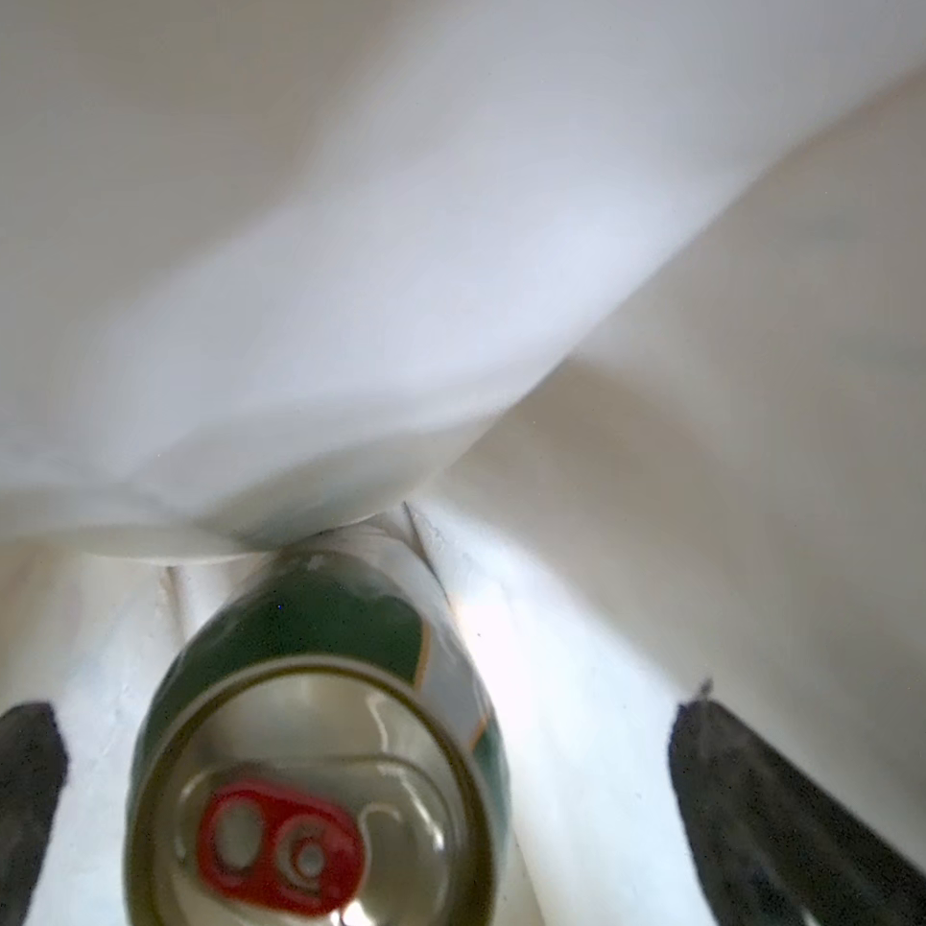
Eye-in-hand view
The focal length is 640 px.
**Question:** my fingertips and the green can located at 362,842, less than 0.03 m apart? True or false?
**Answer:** True.

